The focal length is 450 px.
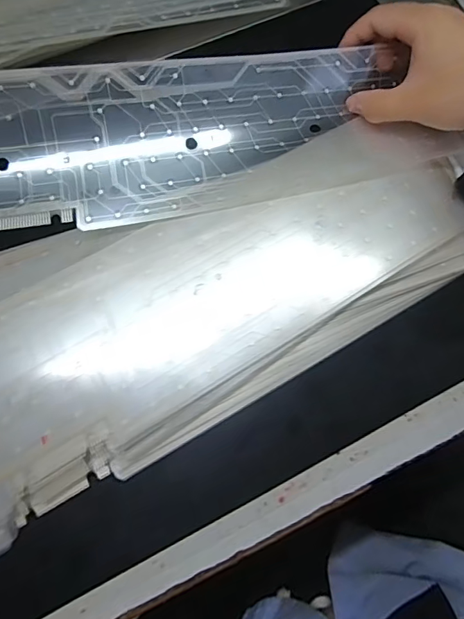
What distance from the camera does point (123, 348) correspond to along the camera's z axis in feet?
0.959

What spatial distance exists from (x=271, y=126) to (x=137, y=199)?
112 millimetres

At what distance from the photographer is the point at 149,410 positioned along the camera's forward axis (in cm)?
28.5

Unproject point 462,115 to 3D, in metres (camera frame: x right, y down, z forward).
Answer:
(0.146, -0.122, 0.254)

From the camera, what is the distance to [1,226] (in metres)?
0.296

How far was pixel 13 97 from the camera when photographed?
0.281 metres

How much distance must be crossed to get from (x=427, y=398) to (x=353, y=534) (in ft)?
0.760

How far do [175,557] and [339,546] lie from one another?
0.768 ft

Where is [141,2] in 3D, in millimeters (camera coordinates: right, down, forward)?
(-70, -233, 308)

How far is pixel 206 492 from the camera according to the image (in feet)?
0.973

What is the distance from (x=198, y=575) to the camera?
291 mm

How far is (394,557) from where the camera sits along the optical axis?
0.454 m

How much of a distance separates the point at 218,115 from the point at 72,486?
255 mm

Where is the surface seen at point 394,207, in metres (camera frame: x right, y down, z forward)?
(0.112, -0.071, 0.292)

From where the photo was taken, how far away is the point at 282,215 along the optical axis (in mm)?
299

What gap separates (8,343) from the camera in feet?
0.977

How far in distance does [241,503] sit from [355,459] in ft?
0.238

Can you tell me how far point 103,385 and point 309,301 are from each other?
0.135 meters
